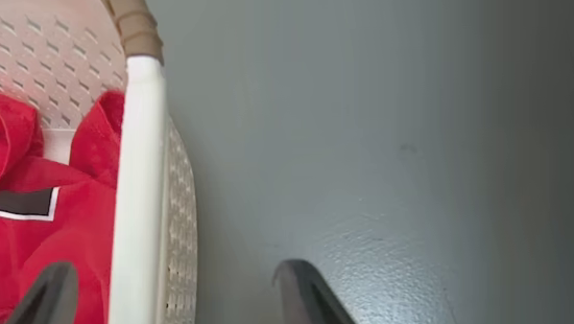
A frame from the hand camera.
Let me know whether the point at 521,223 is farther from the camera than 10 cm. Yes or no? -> Yes.
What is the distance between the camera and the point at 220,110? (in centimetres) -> 27.2
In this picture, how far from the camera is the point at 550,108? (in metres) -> 0.266
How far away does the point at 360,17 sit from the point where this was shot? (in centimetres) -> 28.7
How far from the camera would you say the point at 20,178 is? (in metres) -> 0.229
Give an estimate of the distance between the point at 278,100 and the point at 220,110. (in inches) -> 1.2
